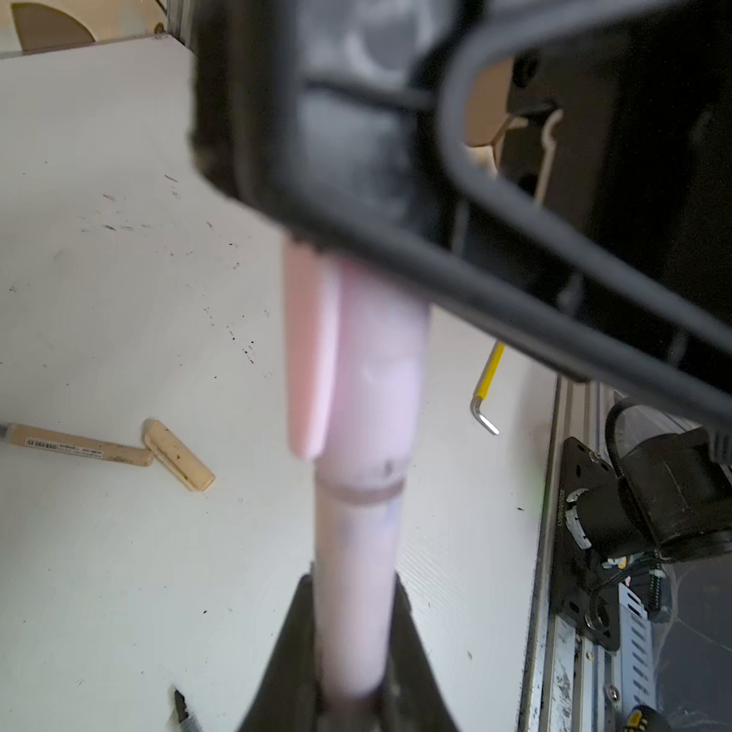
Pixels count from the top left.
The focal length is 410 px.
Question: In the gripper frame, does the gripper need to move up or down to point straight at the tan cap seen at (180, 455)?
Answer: Down

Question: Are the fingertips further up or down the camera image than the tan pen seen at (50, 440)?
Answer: Down

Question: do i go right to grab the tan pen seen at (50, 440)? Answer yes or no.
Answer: No

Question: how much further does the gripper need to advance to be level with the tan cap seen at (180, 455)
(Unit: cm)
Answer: 16.7 cm

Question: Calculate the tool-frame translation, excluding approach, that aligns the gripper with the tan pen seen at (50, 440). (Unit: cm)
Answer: Left by 18.4 cm, then down by 6.6 cm

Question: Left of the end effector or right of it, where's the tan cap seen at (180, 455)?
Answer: Left

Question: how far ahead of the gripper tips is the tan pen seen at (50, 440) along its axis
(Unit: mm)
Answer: 149 mm

